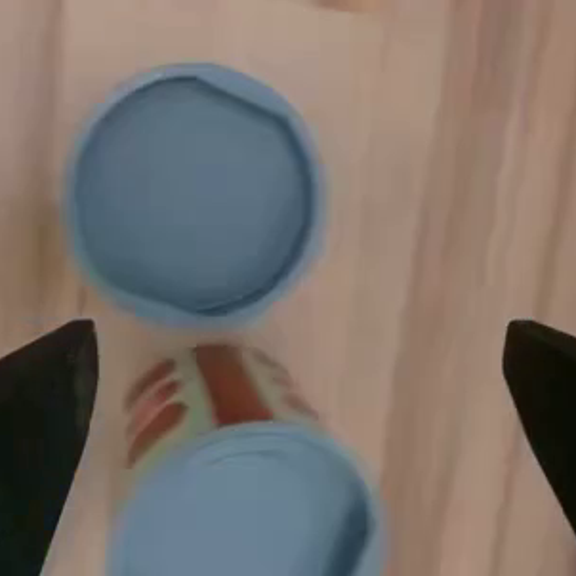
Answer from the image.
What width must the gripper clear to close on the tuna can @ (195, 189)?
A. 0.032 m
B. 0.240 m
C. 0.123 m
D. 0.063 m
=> D. 0.063 m
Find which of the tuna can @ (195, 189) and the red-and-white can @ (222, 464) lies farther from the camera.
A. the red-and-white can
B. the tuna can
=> B. the tuna can
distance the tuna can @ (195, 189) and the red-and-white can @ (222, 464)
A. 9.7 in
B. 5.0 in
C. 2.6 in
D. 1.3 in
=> C. 2.6 in
